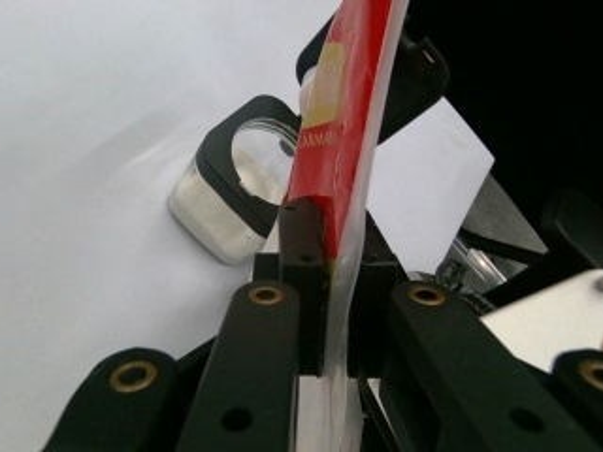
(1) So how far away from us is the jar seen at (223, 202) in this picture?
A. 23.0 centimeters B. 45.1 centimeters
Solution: A
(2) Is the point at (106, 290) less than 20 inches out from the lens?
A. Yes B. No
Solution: A
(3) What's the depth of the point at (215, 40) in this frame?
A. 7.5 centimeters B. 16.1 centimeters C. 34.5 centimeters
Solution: C
